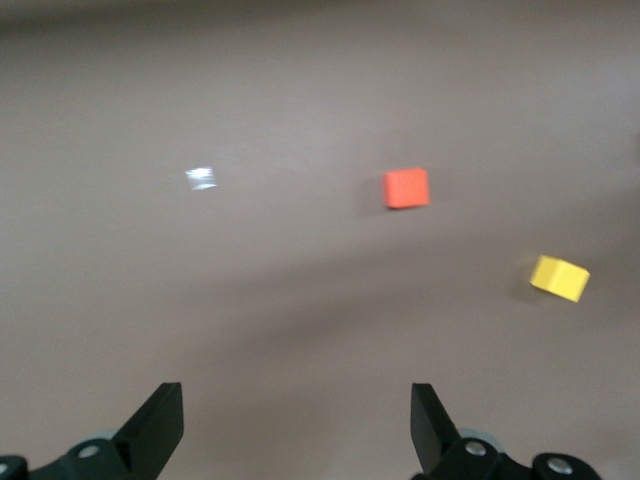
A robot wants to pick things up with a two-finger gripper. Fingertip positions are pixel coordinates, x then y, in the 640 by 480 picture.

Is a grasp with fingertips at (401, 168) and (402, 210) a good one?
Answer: Yes

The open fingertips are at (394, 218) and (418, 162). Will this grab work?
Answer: Yes

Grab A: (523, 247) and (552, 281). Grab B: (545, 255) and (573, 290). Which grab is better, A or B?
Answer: B

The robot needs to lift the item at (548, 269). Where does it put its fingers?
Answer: [[556, 252], [563, 298]]

